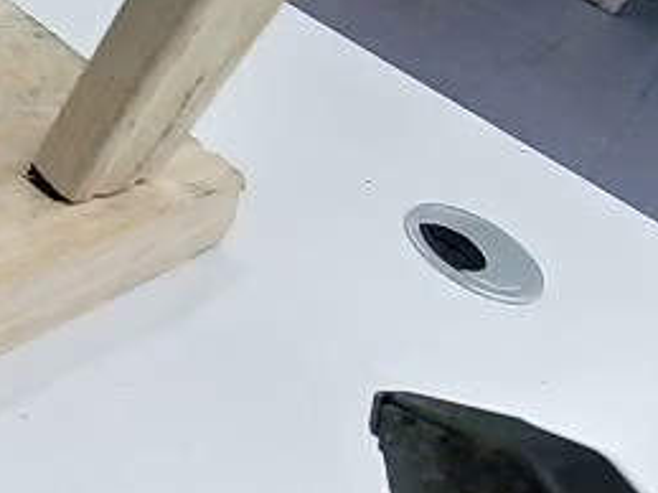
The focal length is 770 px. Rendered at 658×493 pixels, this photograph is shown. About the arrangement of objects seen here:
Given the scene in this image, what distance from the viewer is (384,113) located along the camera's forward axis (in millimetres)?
401

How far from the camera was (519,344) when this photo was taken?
11.56 inches

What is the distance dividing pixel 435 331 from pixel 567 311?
2.88 inches

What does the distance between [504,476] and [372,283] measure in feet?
0.68

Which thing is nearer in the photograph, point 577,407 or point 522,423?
point 522,423

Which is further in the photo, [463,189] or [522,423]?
[463,189]

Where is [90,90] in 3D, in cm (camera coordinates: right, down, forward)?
(-5.8, -3.9, 19.0)

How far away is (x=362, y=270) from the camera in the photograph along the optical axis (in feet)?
0.94

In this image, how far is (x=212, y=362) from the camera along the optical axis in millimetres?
214

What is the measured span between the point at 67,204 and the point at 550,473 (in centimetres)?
15.2

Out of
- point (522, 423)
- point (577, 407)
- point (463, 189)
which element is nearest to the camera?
point (522, 423)

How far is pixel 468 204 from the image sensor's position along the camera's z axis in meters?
0.36

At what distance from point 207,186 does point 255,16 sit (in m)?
0.06

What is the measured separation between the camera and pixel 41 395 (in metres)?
0.18

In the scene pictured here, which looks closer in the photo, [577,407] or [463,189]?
[577,407]

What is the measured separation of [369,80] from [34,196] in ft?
0.85

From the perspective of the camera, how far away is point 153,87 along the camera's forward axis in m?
0.18

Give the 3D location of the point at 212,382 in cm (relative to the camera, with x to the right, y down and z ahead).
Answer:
(-3.1, 3.7, 20.7)

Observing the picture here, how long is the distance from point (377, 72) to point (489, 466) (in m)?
0.38

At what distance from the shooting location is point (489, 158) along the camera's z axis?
41.1cm

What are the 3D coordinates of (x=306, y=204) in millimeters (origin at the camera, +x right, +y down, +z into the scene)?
(-9, -16, 305)

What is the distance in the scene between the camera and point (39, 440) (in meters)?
0.17

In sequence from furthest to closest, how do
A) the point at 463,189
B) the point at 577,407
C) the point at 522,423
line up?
the point at 463,189 → the point at 577,407 → the point at 522,423
